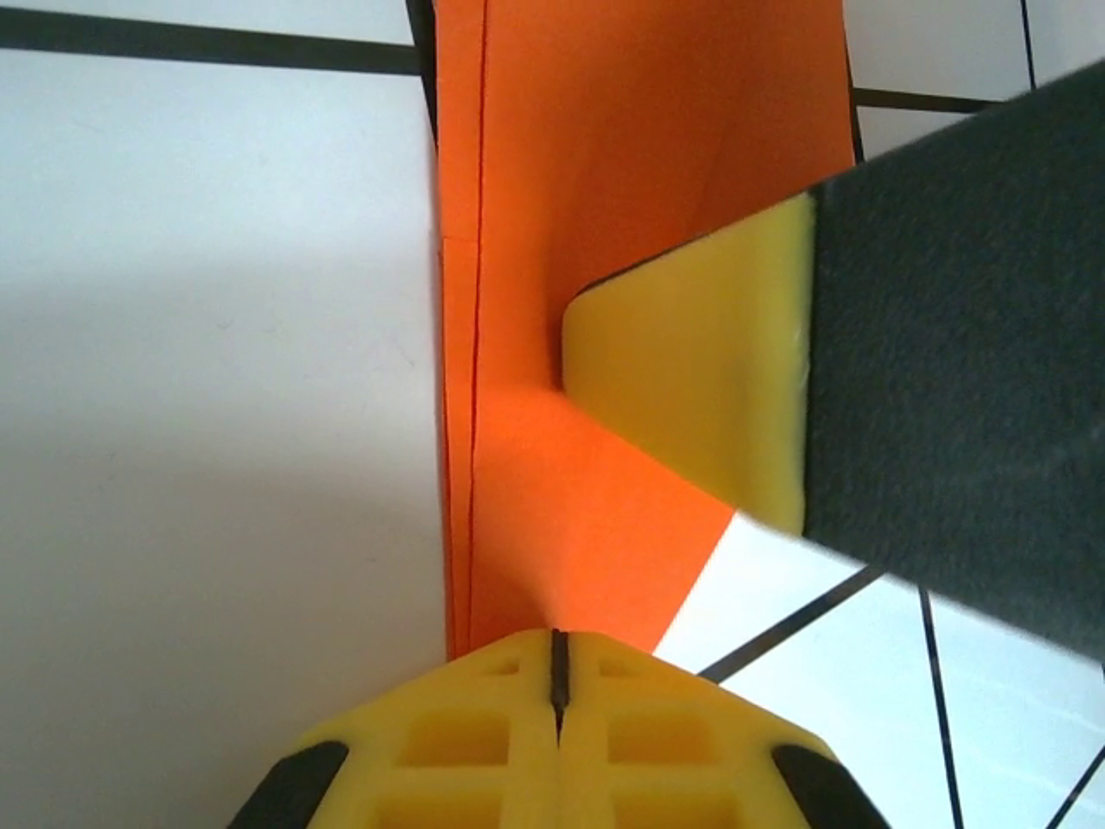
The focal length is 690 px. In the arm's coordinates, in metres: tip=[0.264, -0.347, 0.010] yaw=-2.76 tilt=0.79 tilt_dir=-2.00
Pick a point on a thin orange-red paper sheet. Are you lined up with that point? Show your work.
Thin orange-red paper sheet: at (615, 128)
Where the gripper would land if lowered vertically: (541, 659)
Offset right in the picture: about 0.011 m
Offset up in the picture: about 0.079 m
Picture right, in the arm's axes = (cos(yaw), sin(yaw)) = (cos(-2.76), sin(-2.76)) = (-0.928, -0.372)
Picture up, in the arm's axes = (-sin(yaw), cos(yaw)) = (0.372, -0.928)
Move = offset right * picture right + offset up * picture up = 0.011 * (-0.928, -0.372) + 0.079 * (0.372, -0.928) = (0.019, -0.077) m
Goal = tip + move = (0.264, -0.347) + (0.019, -0.077) = (0.283, -0.424) m
Distance to move = sqrt(0.019^2 + (-0.077)^2) = 0.079 m
Lined up (within 0.02 m)? 0.079 >= 0.02, so no
